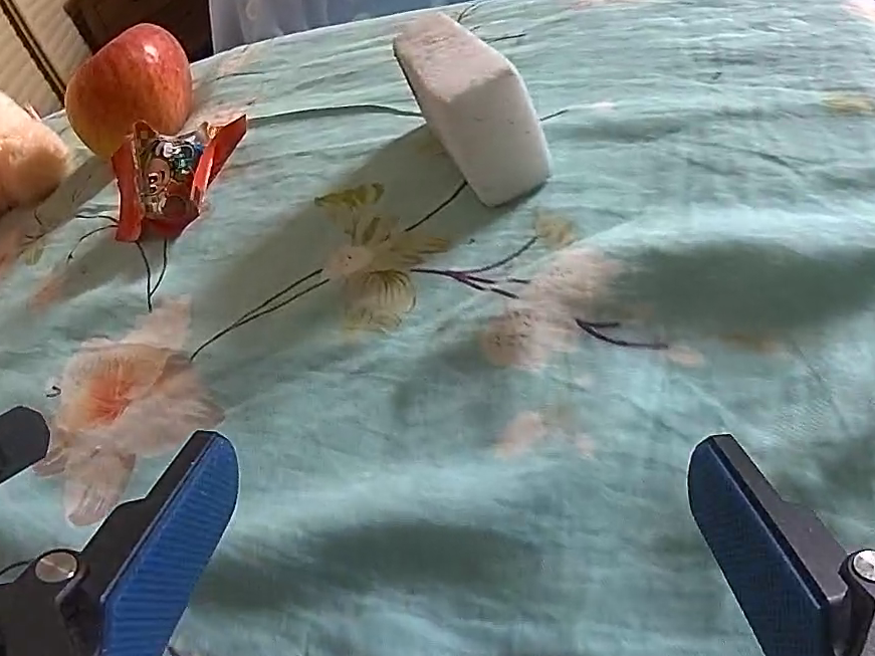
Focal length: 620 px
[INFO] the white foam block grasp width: 3.4 cm
